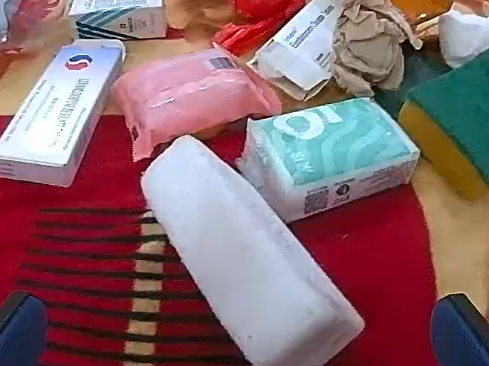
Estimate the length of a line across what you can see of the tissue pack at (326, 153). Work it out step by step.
Physical size: about 5.3 cm
Edges: (311, 107), (344, 204)
Apparent size = sqrt((344 - 311)^2 + (204 - 107)^2) = 102 px
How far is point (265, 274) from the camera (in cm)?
13.7
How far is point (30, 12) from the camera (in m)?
0.31
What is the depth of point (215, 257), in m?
0.15
